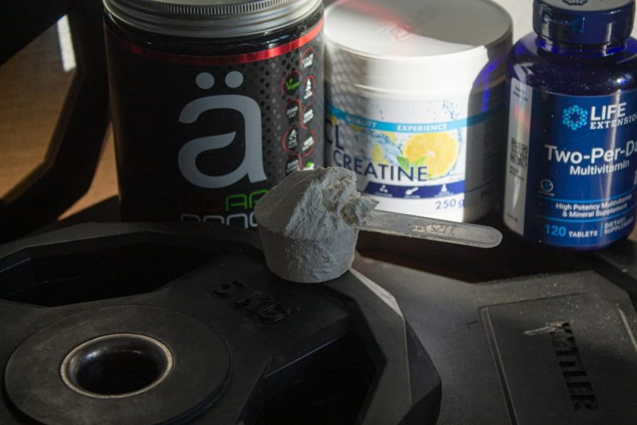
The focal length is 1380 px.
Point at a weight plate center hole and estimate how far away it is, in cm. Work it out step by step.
Position in the image: (117, 366)
Opposite edges: (60, 373), (172, 358)
Size in pixels = sqrt((172 - 60)**2 + (373 - 358)**2) = 113 px
True size ~ 5.2 cm
Distance = focal length * true size / size in pixels = 1380 * 5.2 / 113 = 63.5 cm
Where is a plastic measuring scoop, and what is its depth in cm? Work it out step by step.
Position in the image: (429, 229)
Opposite edges: (357, 225), (500, 239)
Size in pixels = sqrt((500 - 357)**2 + (239 - 225)**2) = 144 px
True size ~ 7.0 cm
Distance = focal length * true size / size in pixels = 1380 * 7.0 / 144 = 67.1 cm
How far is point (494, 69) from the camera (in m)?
0.764
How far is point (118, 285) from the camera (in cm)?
72.2
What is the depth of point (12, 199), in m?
0.812
